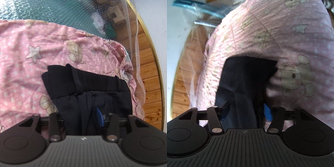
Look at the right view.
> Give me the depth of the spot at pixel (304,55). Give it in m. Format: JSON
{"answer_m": 0.119}
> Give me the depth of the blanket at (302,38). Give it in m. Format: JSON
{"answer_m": 0.124}
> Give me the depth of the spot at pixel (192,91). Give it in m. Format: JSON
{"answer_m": 0.598}
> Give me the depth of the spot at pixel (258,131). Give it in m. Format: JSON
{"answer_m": 0.059}
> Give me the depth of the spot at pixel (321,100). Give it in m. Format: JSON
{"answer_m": 0.091}
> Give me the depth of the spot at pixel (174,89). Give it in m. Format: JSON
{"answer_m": 0.544}
